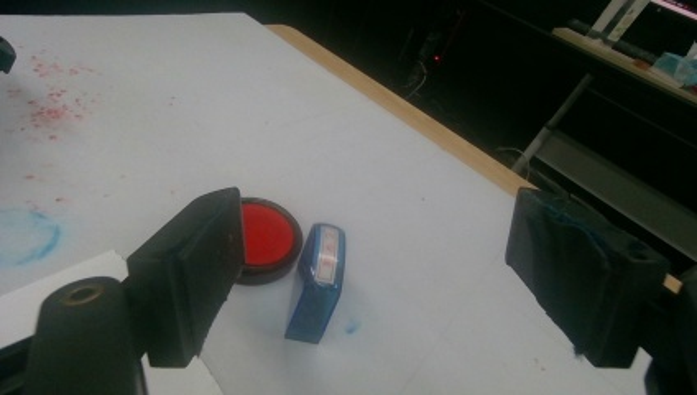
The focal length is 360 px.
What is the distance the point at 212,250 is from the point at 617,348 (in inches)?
3.30

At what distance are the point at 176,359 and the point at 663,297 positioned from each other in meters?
0.09

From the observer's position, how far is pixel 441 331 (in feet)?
0.81

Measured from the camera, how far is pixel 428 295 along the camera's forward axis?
0.27 metres

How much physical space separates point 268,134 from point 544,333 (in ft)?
0.97

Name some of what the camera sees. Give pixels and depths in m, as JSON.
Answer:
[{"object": "blue stamp", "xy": [318, 280], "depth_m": 0.181}]

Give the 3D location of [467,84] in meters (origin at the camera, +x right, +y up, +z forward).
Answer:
(0.588, 0.552, 1.747)

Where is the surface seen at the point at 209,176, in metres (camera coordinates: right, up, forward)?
(-0.111, 0.017, 0.287)

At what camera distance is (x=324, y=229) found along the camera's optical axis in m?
0.21

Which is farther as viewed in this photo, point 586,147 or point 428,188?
point 586,147

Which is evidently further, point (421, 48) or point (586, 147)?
point (421, 48)

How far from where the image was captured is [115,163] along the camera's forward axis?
269 millimetres

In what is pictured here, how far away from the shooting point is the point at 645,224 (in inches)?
54.28

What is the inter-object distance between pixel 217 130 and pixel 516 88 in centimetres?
155.9

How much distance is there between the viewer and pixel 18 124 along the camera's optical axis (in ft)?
0.88

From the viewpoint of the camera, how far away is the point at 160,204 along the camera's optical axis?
0.25 m

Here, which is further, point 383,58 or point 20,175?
point 383,58

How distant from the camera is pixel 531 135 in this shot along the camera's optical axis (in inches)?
61.29
